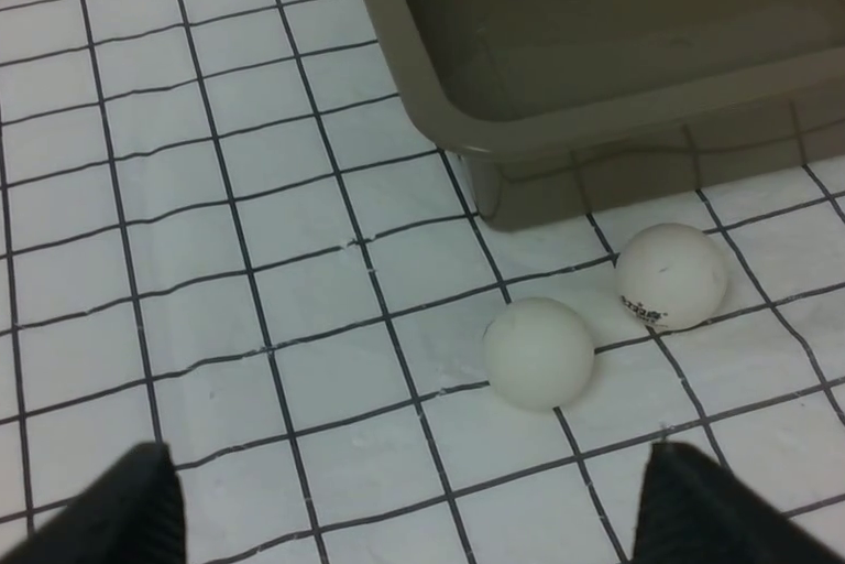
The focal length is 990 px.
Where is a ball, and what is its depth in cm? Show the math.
Position in the image: (538, 343)
Endpoints: (538, 297), (538, 410)
Size in pixels = 410 - 297 = 113 px
Physical size ≈ 4.0 cm
Depth = focal length * physical size / size in pixels = 990 * 4.0 / 113 = 35.0 cm
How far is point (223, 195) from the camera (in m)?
0.44
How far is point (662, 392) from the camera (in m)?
0.37
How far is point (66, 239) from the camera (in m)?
0.43
